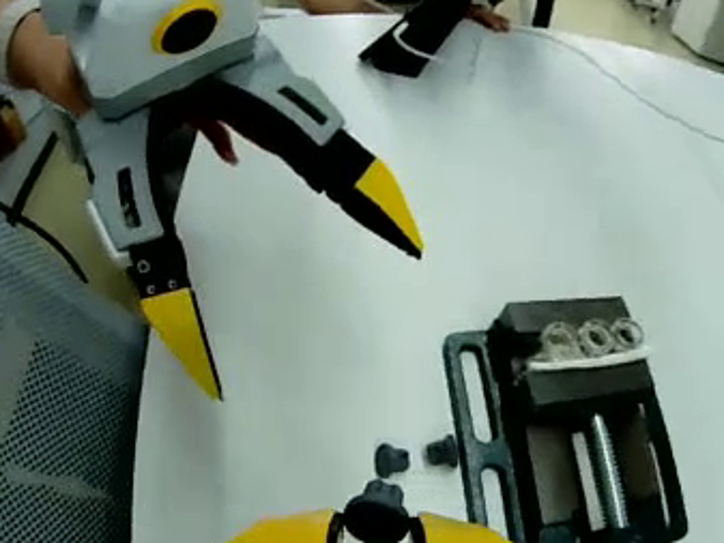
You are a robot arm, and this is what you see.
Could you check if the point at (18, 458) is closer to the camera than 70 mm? No.
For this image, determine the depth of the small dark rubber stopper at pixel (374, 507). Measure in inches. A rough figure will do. 4 in.
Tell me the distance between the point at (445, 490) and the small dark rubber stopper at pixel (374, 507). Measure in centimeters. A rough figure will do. 13 cm.
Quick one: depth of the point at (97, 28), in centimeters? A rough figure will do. 12 cm.
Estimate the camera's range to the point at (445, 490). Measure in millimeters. 218 mm.
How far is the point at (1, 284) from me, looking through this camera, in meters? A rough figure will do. 0.19 m.
